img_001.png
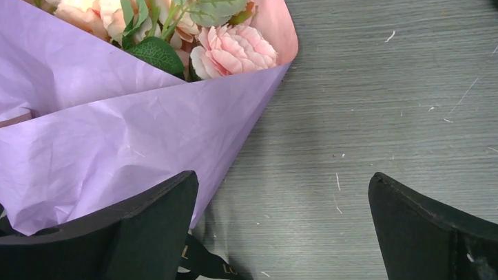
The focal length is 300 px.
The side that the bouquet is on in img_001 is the left.
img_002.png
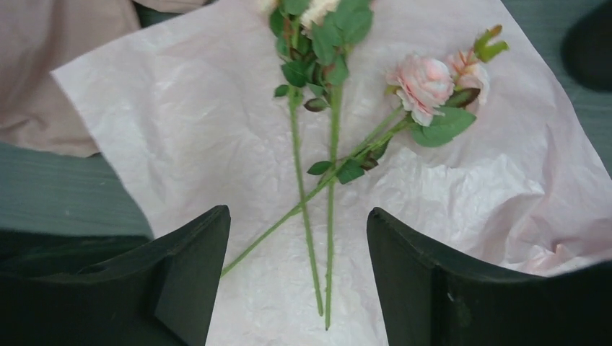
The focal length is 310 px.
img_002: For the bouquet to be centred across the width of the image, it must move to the left.
